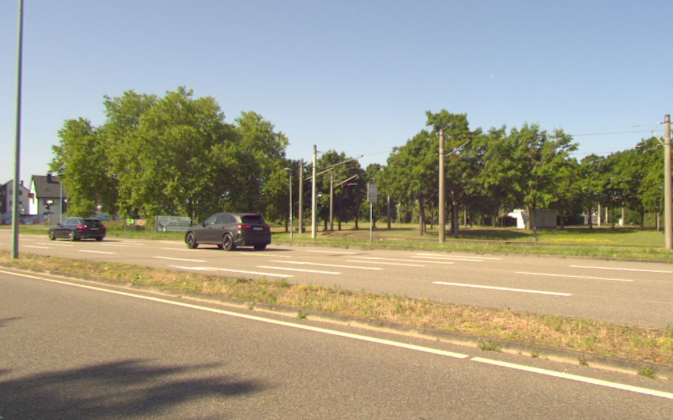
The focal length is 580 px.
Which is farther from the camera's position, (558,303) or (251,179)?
(251,179)

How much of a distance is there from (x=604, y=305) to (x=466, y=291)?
2755 mm

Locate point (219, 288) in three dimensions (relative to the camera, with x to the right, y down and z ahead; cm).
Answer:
(-214, 140, 1089)

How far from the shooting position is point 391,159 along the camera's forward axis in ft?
184

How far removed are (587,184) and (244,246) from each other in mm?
62947

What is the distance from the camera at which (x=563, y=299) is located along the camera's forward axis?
9970mm

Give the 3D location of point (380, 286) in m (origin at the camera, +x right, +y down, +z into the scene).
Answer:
(0.92, 1.53, 12.05)

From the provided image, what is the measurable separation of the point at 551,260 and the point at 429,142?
3064cm

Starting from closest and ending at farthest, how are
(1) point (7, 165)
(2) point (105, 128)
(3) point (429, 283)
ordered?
(3) point (429, 283)
(1) point (7, 165)
(2) point (105, 128)

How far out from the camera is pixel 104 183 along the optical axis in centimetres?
6879

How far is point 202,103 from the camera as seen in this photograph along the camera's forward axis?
59.8m

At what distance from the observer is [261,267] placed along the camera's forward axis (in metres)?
17.1

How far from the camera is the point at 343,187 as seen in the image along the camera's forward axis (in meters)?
73.4

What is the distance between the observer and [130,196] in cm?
6770

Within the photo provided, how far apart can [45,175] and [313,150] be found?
42230 millimetres

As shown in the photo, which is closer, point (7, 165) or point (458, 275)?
point (458, 275)

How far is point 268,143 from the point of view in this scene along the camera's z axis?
75.6 meters

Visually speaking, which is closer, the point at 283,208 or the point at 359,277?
the point at 359,277

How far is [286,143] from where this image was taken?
73.6m

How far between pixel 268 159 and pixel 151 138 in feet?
73.8

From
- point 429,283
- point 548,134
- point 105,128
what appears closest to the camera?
point 429,283

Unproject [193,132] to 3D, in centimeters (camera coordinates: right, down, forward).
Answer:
(-1337, -716, 5594)

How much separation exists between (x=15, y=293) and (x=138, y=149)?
46.3m
